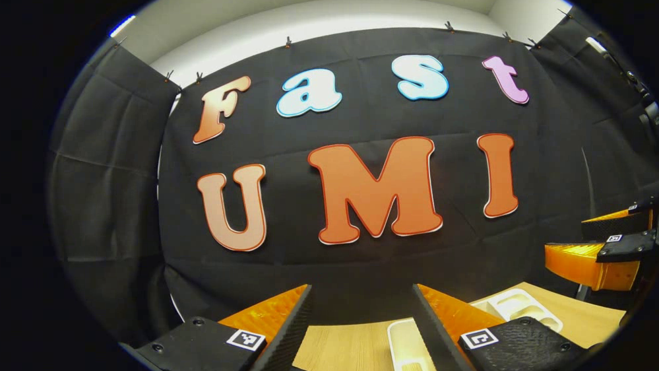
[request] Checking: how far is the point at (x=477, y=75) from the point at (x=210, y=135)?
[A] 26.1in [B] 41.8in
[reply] B
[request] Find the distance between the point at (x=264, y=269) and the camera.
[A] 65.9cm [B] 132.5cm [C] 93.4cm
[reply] A
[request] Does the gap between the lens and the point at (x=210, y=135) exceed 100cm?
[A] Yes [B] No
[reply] B
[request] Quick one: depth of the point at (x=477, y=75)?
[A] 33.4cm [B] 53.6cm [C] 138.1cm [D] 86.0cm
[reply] B
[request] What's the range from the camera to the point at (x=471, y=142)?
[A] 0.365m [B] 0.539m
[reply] B
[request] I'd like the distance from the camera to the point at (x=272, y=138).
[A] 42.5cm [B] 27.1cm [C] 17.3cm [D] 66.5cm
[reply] D
